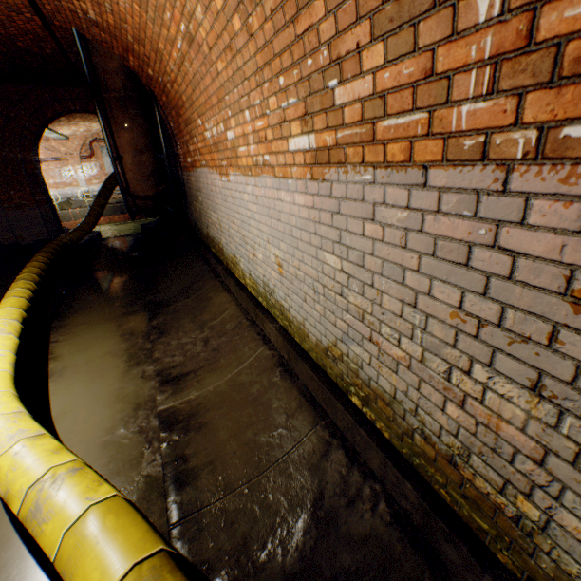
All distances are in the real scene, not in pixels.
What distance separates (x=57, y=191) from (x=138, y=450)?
25448 mm

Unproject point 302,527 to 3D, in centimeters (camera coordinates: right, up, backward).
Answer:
(8, -154, -195)

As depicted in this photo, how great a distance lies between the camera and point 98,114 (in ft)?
19.4

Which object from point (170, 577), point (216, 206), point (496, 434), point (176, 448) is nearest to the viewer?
point (496, 434)

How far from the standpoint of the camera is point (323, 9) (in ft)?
4.75

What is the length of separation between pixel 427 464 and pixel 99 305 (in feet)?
21.0

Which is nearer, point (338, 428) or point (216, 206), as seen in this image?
point (338, 428)

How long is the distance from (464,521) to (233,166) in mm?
3661

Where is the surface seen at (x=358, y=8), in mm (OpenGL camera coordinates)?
(278, 1160, -1269)

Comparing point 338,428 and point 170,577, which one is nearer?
point 170,577

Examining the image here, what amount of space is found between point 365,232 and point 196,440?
2372mm

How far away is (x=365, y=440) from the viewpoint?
204 cm

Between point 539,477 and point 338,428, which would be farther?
point 338,428

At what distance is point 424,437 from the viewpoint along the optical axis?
164cm

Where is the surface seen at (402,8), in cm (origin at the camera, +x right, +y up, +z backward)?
(40, 100, -110)

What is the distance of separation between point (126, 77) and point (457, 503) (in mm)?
7983

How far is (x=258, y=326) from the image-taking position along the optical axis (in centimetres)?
390

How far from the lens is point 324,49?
154 cm

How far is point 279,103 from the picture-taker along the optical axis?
212 centimetres

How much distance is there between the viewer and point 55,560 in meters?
1.56

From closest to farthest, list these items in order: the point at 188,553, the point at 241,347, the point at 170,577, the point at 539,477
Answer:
the point at 539,477 < the point at 170,577 < the point at 188,553 < the point at 241,347

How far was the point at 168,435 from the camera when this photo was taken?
2843 mm

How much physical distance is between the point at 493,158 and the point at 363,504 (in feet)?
6.51
